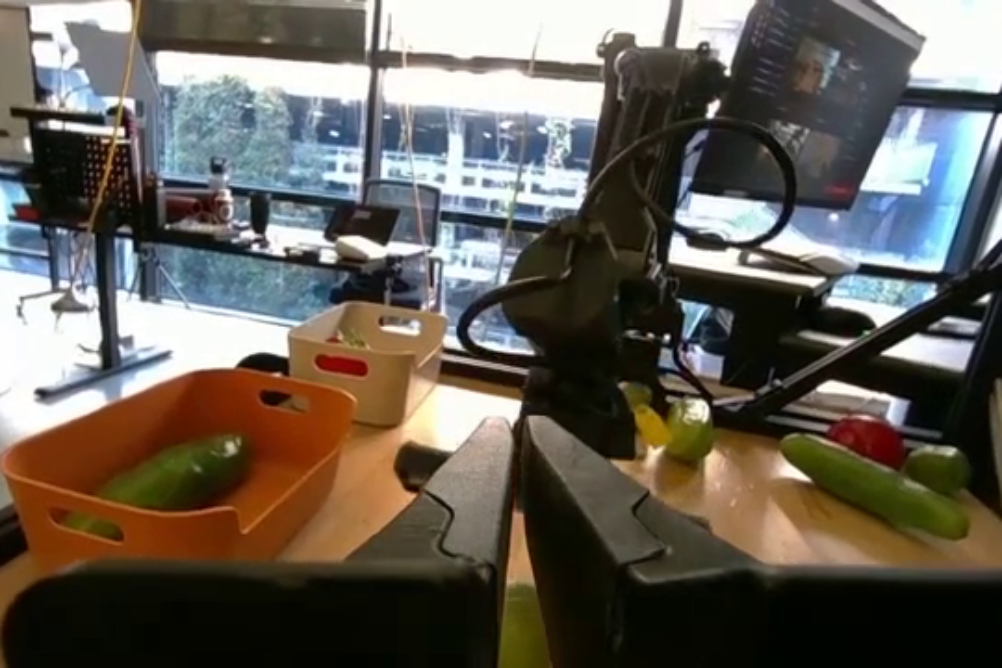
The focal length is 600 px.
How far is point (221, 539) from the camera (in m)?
0.315
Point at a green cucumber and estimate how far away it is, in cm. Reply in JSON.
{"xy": [854, 479], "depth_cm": 54.1}
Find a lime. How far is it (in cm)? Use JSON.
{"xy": [936, 466], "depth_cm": 58.1}
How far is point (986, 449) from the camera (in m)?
0.621
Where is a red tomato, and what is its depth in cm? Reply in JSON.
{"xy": [861, 433], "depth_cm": 59.5}
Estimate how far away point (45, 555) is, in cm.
32.8
